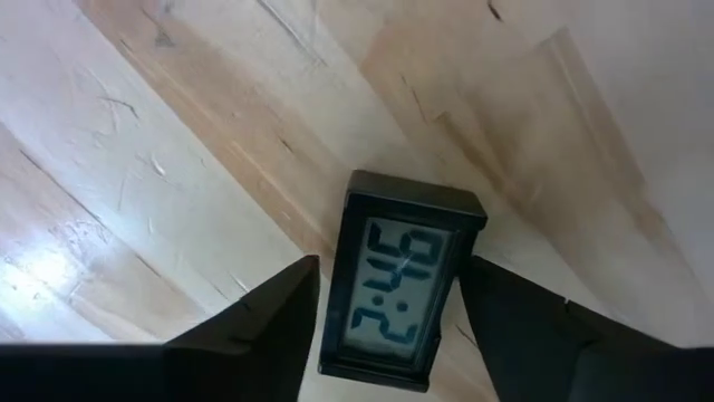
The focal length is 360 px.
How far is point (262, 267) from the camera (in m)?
0.11
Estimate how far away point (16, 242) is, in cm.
11.2
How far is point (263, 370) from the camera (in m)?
0.06
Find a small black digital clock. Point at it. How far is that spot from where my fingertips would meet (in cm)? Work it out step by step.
Where the fingertips would meet: pixel (393, 267), depth ~ 11.0 cm
Small black digital clock: pixel (404, 284), depth ~ 9.5 cm
Forward = object depth - fingertip depth = 9.5 - 11.0 = -1.5 cm
Right of the fingertips ~ 0.1 cm
Down from the fingertips ~ 0.2 cm
Total distance = sqrt(forward**2 + right**2 + down**2) = sqrt((-1.5)**2 + 0.1**2 + 0.2**2) = 1.5 cm
